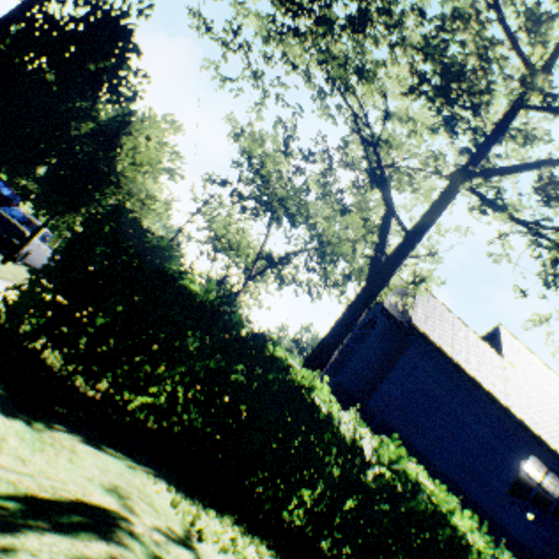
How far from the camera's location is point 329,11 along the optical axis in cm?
1266

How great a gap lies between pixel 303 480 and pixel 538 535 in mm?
15302

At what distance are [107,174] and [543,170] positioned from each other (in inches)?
507

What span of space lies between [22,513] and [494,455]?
20289mm

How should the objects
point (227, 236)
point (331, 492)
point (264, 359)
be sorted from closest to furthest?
point (264, 359) < point (331, 492) < point (227, 236)

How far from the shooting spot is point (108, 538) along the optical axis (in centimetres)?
560

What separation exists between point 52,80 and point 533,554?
22.6 metres

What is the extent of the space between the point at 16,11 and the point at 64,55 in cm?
193

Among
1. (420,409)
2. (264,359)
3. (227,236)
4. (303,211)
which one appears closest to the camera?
(264,359)

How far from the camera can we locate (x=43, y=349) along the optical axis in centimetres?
1094

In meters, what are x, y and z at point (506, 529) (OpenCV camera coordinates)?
(8.54, 9.07, 21.97)

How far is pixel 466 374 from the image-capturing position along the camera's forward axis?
71.6 ft

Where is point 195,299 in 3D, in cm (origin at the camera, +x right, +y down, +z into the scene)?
(-160, 32, 1149)

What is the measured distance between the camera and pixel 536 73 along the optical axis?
9167 mm

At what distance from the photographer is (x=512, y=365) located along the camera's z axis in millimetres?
25279

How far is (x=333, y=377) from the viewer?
23.5 m

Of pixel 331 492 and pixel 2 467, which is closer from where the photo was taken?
pixel 2 467

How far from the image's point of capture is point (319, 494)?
11.6 meters

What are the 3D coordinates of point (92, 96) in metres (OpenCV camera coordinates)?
(-4.07, -4.10, 12.32)

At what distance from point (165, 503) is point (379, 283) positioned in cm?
720

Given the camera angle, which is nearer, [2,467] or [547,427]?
[2,467]

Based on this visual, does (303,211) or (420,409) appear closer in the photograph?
(420,409)

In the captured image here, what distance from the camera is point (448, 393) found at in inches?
870
